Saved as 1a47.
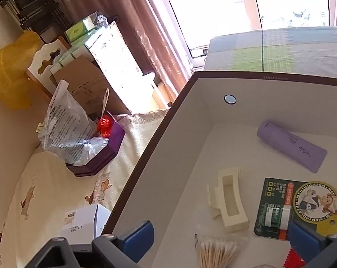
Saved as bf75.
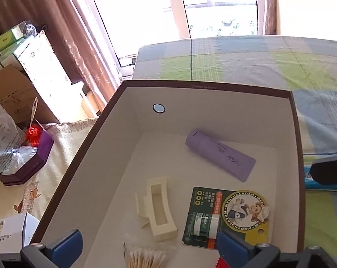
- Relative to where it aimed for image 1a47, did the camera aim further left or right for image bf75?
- right
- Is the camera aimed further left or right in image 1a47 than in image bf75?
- left
